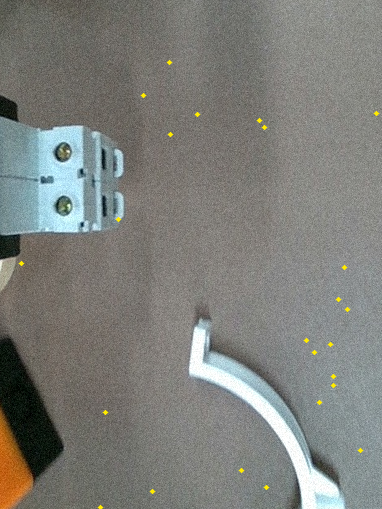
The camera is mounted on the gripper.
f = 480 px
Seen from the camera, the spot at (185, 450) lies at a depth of twenty-five centimetres.
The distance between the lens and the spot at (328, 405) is twenty-three centimetres.
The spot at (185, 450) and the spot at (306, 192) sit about fourteen centimetres from each other.
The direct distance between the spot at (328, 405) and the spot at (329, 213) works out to nine centimetres.
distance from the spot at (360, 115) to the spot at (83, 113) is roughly fourteen centimetres
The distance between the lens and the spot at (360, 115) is twenty-two centimetres.
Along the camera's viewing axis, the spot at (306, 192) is twenty-three centimetres out.
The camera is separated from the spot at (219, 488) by twenty-five centimetres.
